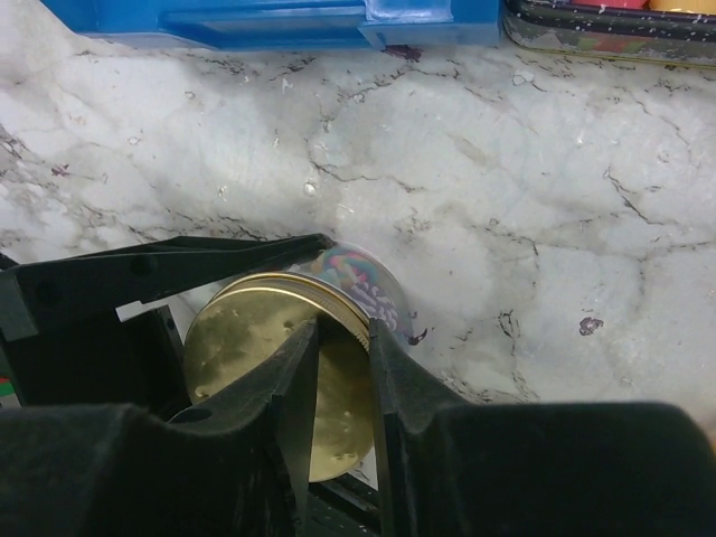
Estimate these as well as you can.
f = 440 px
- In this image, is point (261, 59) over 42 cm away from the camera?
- no
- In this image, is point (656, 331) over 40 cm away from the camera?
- no
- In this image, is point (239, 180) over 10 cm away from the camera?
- yes
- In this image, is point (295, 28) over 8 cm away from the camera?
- yes
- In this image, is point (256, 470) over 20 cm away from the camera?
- no
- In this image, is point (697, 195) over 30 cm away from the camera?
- no
